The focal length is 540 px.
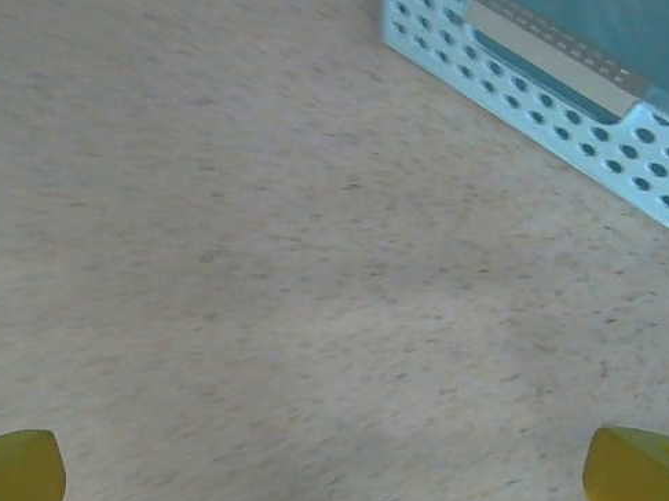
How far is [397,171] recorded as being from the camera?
0.29m

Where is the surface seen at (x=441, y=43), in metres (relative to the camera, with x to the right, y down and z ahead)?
(0.055, -0.107, 0.280)

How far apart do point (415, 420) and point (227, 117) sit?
7.58 inches

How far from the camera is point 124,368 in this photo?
26.3 centimetres

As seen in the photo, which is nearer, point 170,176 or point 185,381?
point 185,381

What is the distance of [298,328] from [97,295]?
4.21 inches

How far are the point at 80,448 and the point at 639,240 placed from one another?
29.4 cm

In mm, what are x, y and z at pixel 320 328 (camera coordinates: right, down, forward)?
(-7, 38, 267)

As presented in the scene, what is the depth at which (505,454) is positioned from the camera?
245 millimetres

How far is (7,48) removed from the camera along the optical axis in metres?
0.33

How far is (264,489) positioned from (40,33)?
0.998ft

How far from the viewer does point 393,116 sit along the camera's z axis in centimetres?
30.5

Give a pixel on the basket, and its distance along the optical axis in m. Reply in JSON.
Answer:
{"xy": [533, 88], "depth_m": 0.256}

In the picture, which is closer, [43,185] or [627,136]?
[627,136]

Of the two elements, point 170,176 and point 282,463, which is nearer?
point 282,463

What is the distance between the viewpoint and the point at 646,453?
7.9 centimetres

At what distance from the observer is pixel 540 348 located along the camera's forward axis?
26.1cm

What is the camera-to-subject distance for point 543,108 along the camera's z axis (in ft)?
0.87
